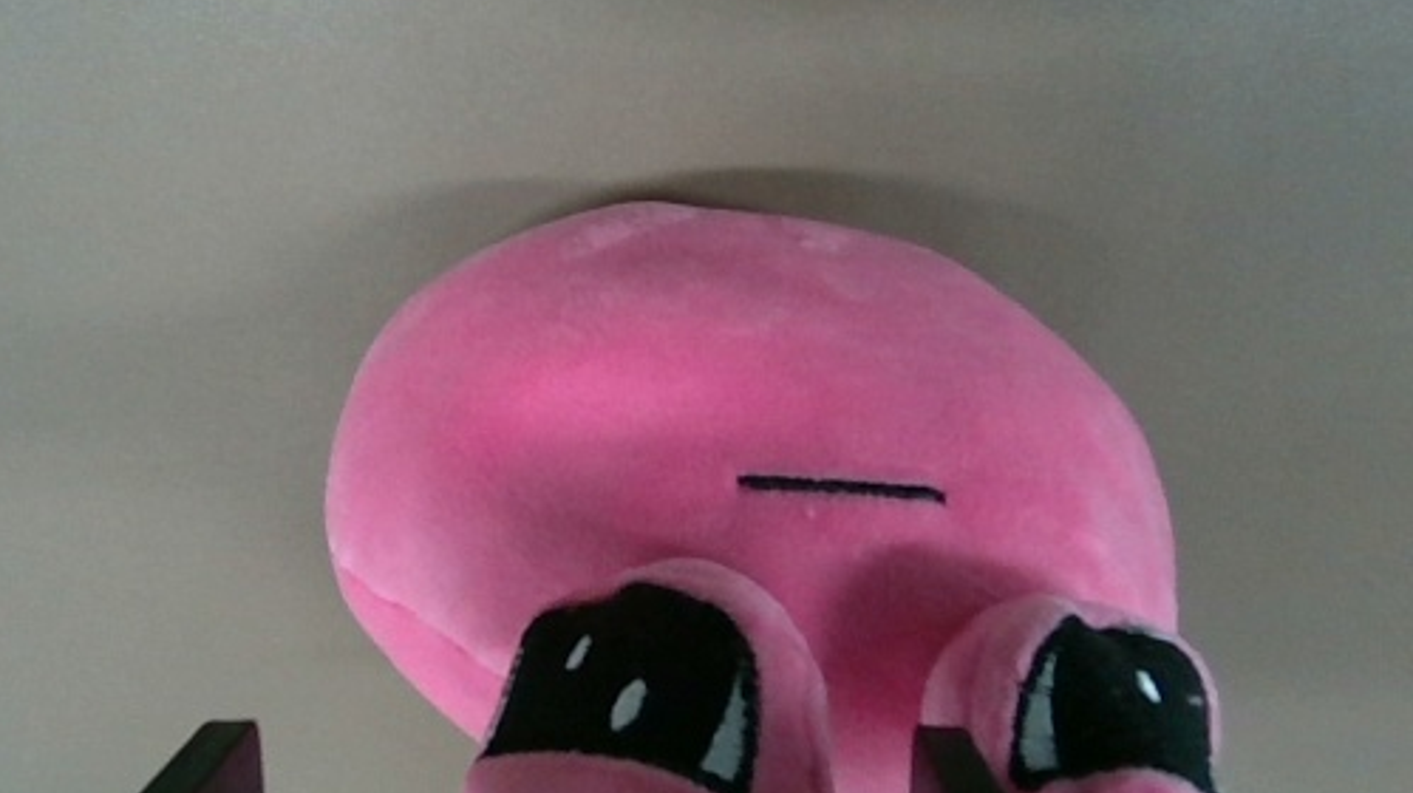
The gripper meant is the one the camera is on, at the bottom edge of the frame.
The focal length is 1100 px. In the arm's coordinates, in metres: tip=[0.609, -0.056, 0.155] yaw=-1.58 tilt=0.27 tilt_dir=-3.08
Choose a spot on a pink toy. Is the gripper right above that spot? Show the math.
Pink toy: pixel (712, 502)
Spot straight below the gripper: (585, 789)
Offset right in the image: about 0.022 m
Offset up in the image: about 0.030 m
Image right, in the arm's axes = (cos(yaw), sin(yaw)) = (cos(-1.58), sin(-1.58)) = (-0.009, -1.000)
Image up, in the arm's axes = (-sin(yaw), cos(yaw)) = (1.000, -0.009)
Move = offset right * image right + offset up * image up = 0.022 * (-0.009, -1.000) + 0.030 * (1.000, -0.009) = (0.030, -0.022) m
Goal = tip + move = (0.609, -0.056) + (0.030, -0.022) = (0.639, -0.078) m
Length of the move = sqrt(0.030^2 + (-0.022)^2) = 0.037 m
Lined up (within 0.02 m)? 0.037 >= 0.02, so no
